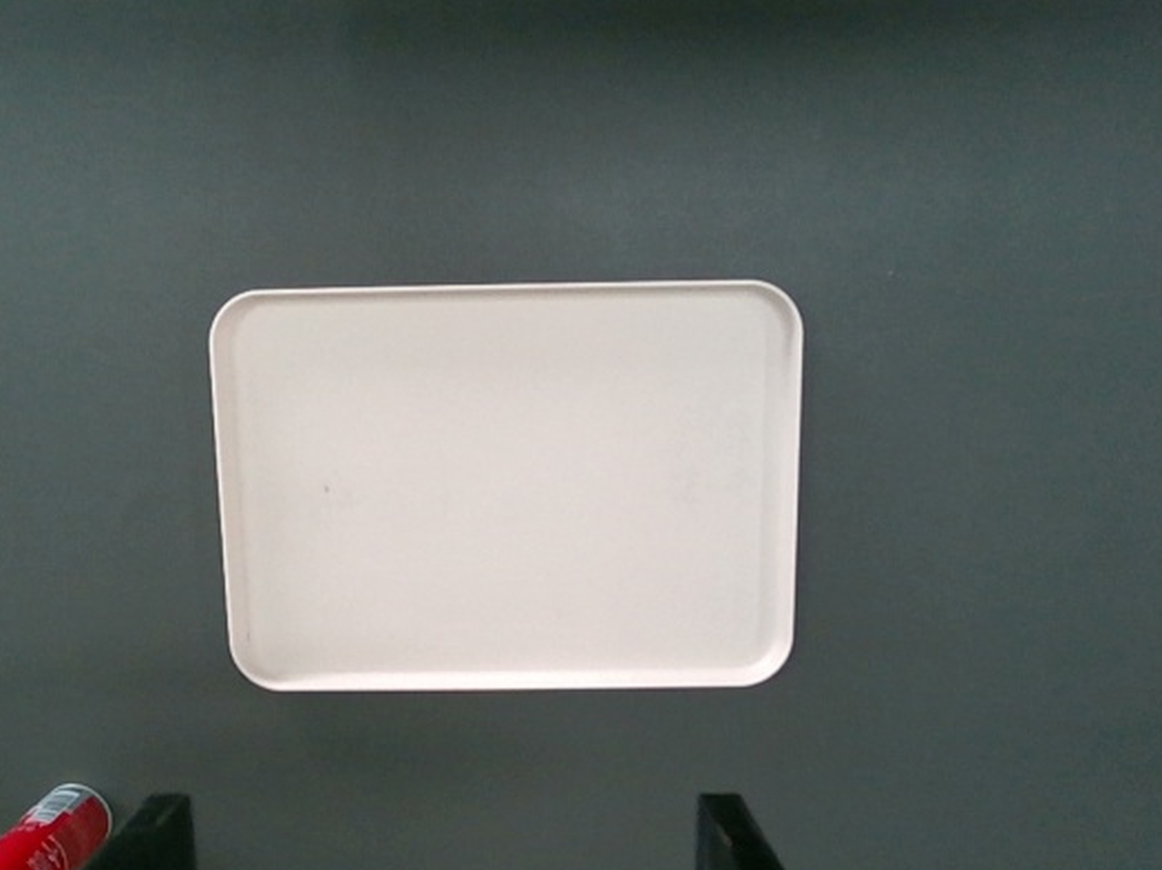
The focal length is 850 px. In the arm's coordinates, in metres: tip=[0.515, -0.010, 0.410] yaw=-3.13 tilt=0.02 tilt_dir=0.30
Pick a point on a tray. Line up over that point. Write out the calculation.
Tray: pixel (506, 484)
Going straight down, the gripper lands at: (490, 513)
Error right in the image ≈ 0.010 m
Error up in the image ≈ 0.019 m
Image right, in the arm's axes = (cos(yaw), sin(yaw)) = (cos(-3.13), sin(-3.13)) = (-1.000, -0.012)
Image up, in the arm's axes = (-sin(yaw), cos(yaw)) = (0.012, -1.000)
Move = error right × image right + error up × image up = 0.010 × (-1.000, -0.012) + 0.019 × (0.012, -1.000) = (-0.010, -0.019) m
Target = tip + move = (0.515, -0.010) + (-0.010, -0.019) = (0.505, -0.029) m
Length of the move = √((-0.010)² + (-0.019)²) = 0.021 m
Lined up before moving (within 0.02 m)? 0.021 ≥ 0.02, so no
